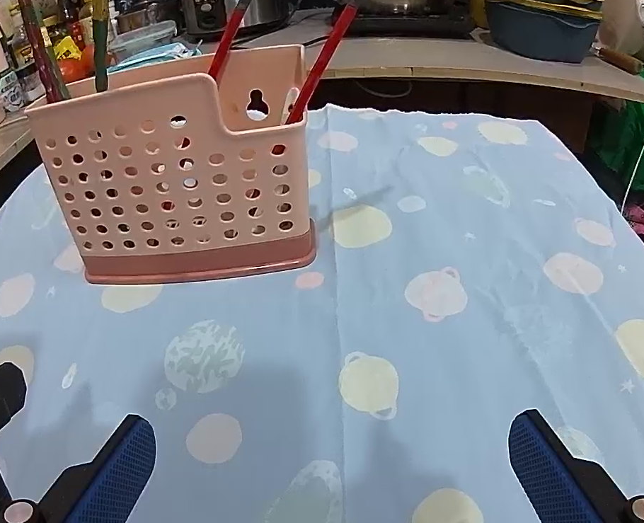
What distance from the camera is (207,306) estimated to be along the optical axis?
28.8 cm

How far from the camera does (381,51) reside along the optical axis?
2.254 feet

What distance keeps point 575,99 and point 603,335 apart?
0.65 meters

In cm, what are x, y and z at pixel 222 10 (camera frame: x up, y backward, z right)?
(53.9, -81.0, -21.3)

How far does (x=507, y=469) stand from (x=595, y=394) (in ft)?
0.25

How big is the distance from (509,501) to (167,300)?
9.80 inches

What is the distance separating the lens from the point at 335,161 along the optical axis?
1.404 ft

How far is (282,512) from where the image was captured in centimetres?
18.3

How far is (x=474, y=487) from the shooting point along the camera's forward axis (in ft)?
0.60

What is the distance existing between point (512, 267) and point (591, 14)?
624 mm

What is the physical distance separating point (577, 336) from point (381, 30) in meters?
0.71

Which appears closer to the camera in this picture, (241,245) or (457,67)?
(241,245)

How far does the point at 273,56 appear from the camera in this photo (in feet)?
0.90

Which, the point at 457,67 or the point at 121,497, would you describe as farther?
the point at 457,67

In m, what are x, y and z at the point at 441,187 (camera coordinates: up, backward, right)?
(0.067, -0.383, 0.107)

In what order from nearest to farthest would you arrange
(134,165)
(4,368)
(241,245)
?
(4,368)
(134,165)
(241,245)

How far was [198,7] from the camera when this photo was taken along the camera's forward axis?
81.1 centimetres

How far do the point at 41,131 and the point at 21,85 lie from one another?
75.9 cm

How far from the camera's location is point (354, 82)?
2.187 feet

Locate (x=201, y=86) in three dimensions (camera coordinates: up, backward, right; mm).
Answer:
(99, -227, -68)

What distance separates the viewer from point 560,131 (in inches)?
29.59

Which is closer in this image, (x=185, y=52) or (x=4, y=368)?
(x=4, y=368)

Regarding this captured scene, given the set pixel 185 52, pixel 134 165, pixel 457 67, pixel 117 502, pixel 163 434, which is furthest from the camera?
pixel 185 52
